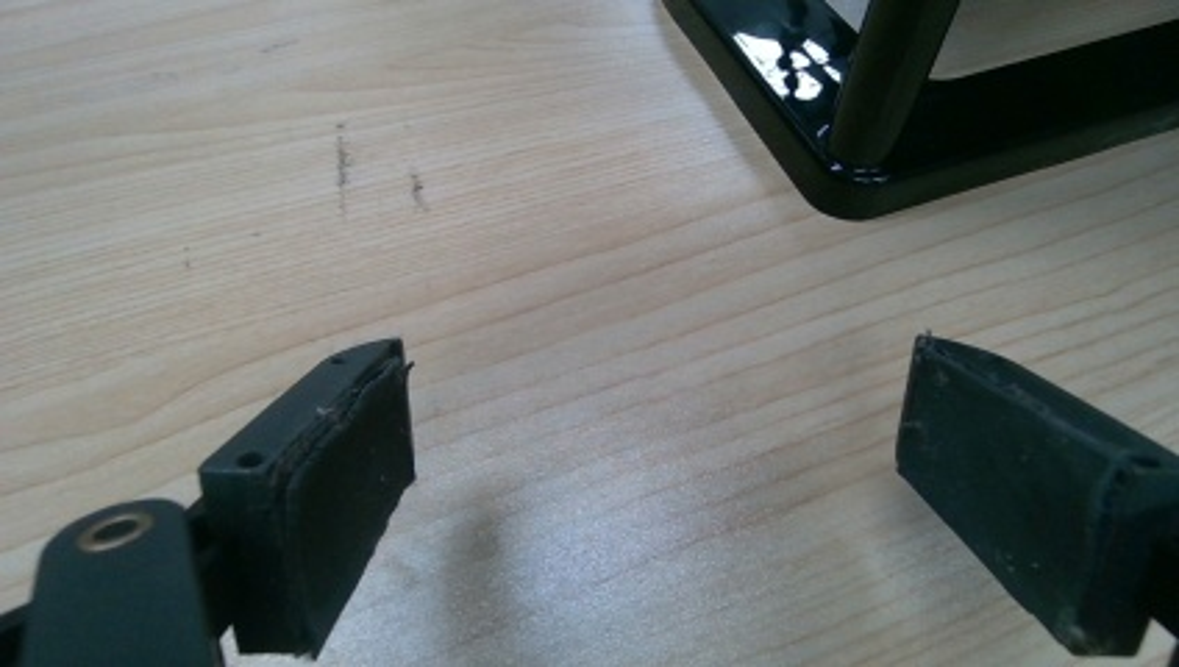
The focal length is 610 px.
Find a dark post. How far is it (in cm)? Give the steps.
Pixel: (871, 126)
Opposite edges: (849, 61), (918, 92)
Size in the image = √((918 − 849)² + (92 − 61)²) = 76 px
True size ≈ 1.6 cm
Depth = focal length × true size / size in the image = 610 × 1.6 / 76 = 12.8 cm
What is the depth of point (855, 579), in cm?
10.8
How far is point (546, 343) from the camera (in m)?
0.14
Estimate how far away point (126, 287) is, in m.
0.16
